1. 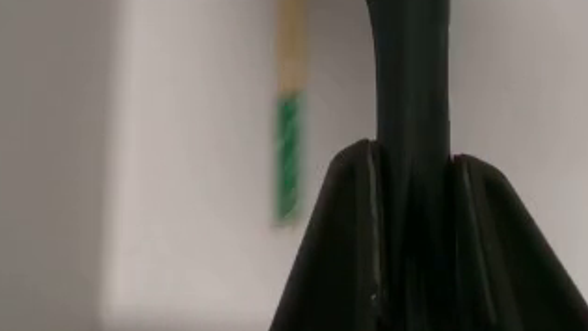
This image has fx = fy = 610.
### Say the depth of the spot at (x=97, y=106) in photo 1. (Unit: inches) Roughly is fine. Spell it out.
fourteen inches

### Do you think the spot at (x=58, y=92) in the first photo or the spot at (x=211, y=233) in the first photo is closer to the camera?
the spot at (x=58, y=92) in the first photo

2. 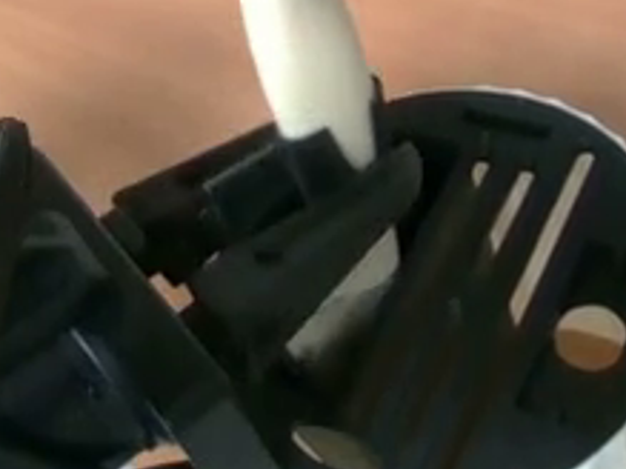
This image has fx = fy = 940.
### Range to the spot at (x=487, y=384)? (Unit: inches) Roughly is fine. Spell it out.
ten inches

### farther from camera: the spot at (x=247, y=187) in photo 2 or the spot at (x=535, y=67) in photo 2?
the spot at (x=535, y=67) in photo 2

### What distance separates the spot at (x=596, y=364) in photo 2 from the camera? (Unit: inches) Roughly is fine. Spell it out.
ten inches

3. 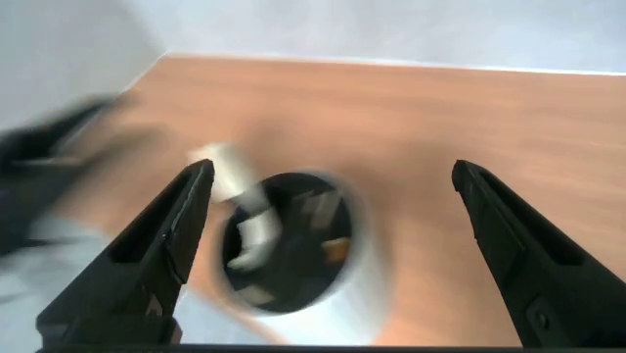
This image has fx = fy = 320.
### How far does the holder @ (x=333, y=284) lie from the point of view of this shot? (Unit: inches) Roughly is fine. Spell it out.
ten inches

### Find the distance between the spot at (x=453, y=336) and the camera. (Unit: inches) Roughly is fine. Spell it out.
fifteen inches

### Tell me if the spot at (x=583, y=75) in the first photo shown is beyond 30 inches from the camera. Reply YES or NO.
NO

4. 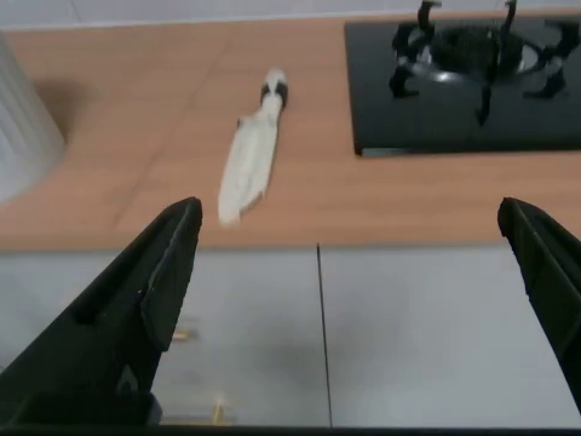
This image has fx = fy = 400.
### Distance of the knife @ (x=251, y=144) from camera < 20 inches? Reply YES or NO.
YES

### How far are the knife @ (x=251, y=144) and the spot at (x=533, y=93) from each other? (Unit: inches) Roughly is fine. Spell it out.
thirteen inches

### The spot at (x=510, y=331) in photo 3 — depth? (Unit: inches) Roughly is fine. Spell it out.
fifteen inches

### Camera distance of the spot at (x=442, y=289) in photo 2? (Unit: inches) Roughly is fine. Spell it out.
eleven inches

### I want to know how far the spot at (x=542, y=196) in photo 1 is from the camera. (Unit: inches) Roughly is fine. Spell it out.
thirteen inches

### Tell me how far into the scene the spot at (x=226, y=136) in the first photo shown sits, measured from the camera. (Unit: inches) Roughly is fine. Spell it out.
fourteen inches

